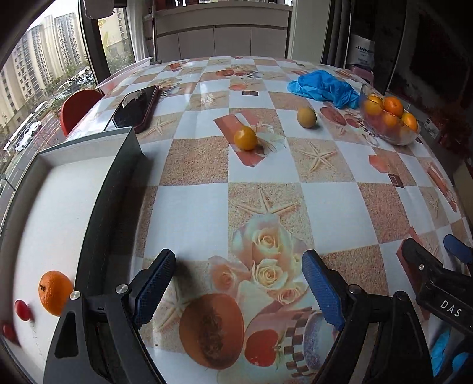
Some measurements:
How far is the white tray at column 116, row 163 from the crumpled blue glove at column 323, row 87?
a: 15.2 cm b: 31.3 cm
b
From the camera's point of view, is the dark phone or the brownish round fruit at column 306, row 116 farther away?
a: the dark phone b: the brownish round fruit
a
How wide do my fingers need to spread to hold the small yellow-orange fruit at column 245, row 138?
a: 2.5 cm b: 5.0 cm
a
